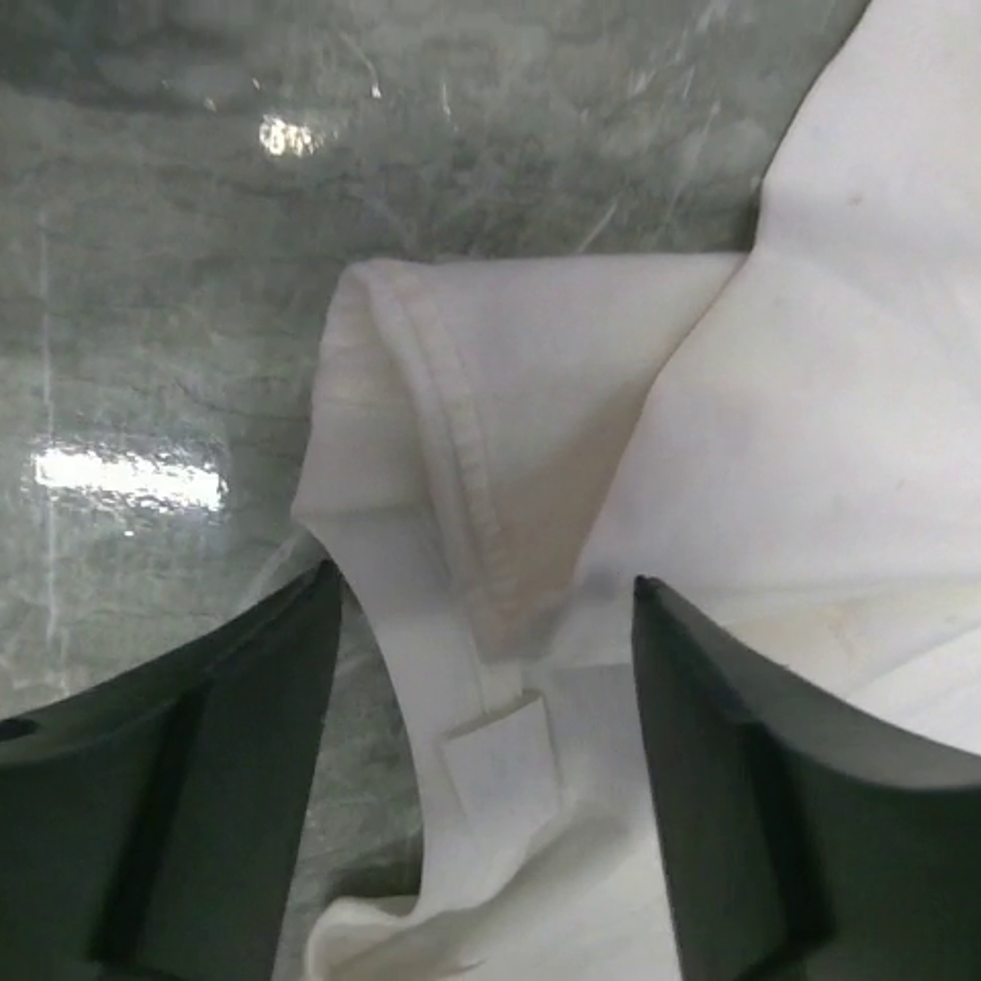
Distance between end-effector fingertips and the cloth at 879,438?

3.7 inches

